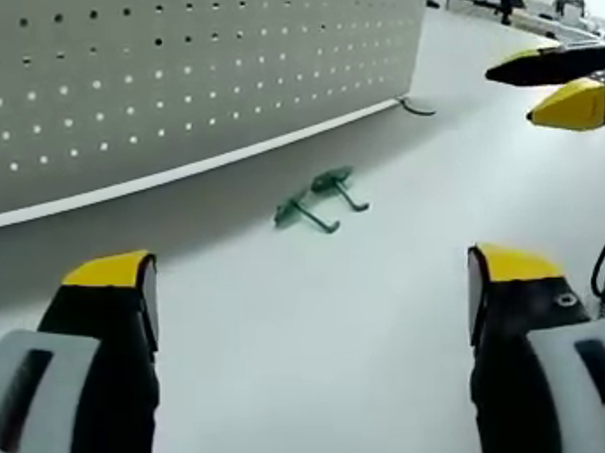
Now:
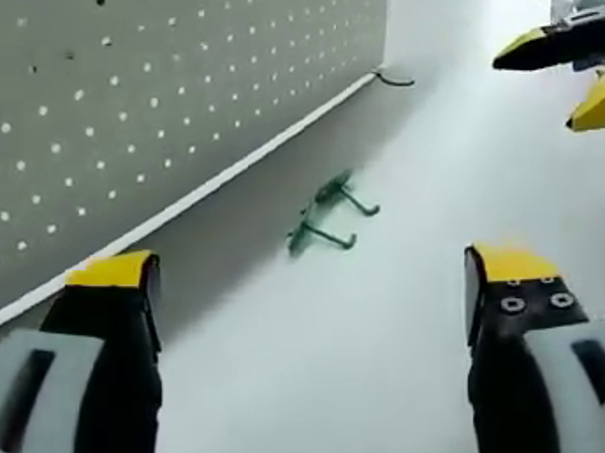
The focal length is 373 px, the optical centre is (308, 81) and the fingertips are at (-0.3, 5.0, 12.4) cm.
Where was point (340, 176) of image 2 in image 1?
[338, 170]
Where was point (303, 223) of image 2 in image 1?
[293, 202]
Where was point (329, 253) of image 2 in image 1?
[313, 233]
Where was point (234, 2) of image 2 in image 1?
[272, 3]
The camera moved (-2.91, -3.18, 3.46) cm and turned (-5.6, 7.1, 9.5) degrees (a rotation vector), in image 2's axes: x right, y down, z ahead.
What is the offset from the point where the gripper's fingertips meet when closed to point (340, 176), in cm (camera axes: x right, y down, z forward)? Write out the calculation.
In image 1: (338, 170)
Lens distortion: small
With the camera's turn undone = (338, 170) rotated by (5.6, -7.1, -9.5) degrees = (303, 130)
Disparity in y = 130 - 176 = -46 px
Pixels from centre = 130 - 81 = 49 px
Depth = (focal length * move down - pixels from centre * move ahead) / disparity = (373 * (-3.18) - 49 * 3.46) / (-46) = (-1186.14 - 169.54) / (-46) = -1355.68 / (-46) = 29.5 cm
Right of the camera ≈ 2.6 cm
Down from the camera ≈ 7.7 cm
Offset = (right, down, depth) - fingertips = (2.6, 7.7, 29.5) - (-0.3, 5.0, 12.4) = (2.9, 2.7, 17.1) cm
Between the fingers? no
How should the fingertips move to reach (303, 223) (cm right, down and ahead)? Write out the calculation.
In image 1: (293, 202)
Lens distortion: small
With the camera's turn undone = (293, 202) rotated by (5.6, -7.1, -9.5) degrees = (264, 168)
Disparity in y = 168 - 223 = -55 px
Pixels from centre = 168 - 81 = 87 px
Depth = (focal length * move down - pixels from centre * move ahead) / disparity = (373 * (-3.18) - 87 * 3.46) / (-55) = (-1186.14 - 301.02) / (-55) = -1487.16 / (-55) = 27.0 cm
Right of the camera ≈ -0.4 cm
Down from the camera ≈ 10.9 cm
Offset = (right, down, depth) - fingertips = (-0.4, 10.9, 27.0) - (-0.3, 5.0, 12.4) = (-0.1, 5.9, 14.6) cm
Between the fingers? no
